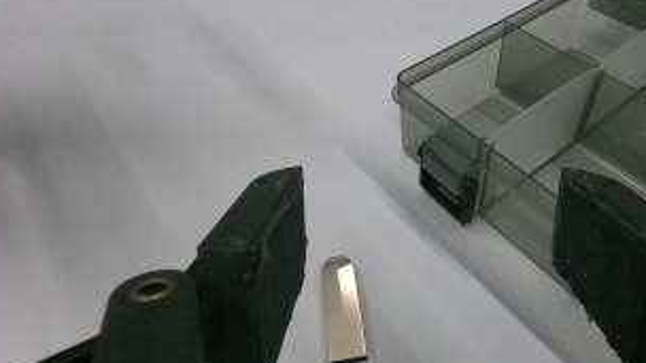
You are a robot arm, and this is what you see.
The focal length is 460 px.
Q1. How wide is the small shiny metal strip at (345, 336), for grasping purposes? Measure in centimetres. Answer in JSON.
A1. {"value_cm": 1.3}

